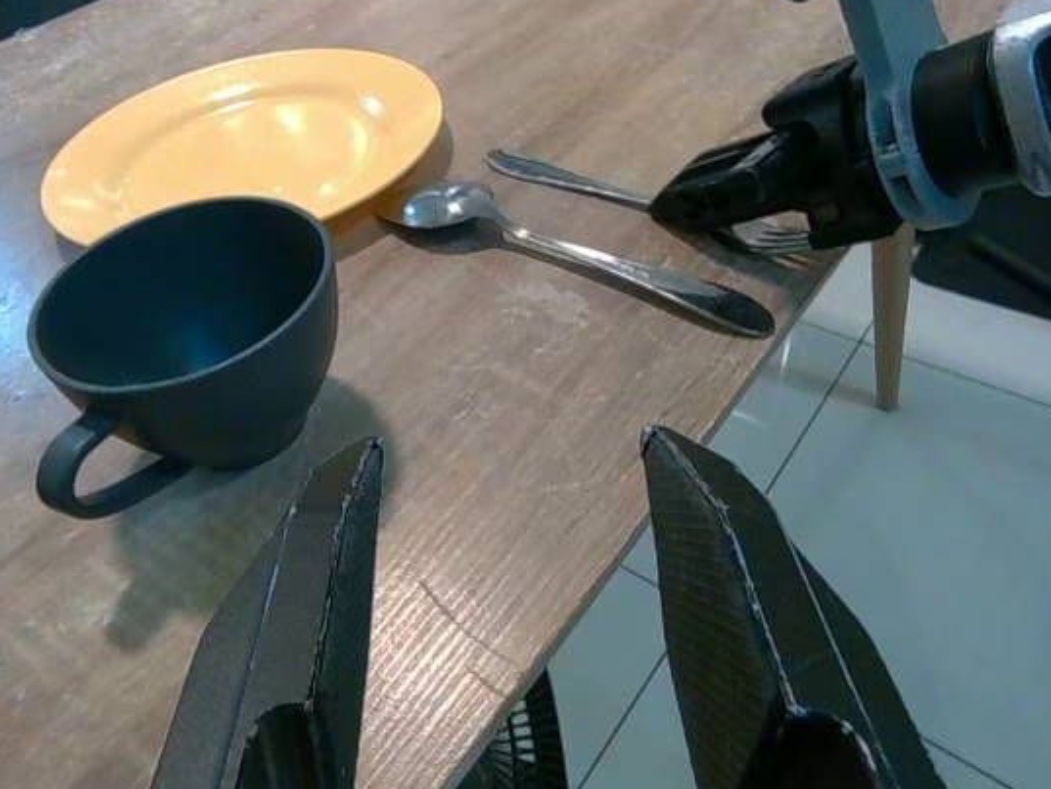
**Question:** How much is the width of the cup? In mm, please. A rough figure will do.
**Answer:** 82 millimetres

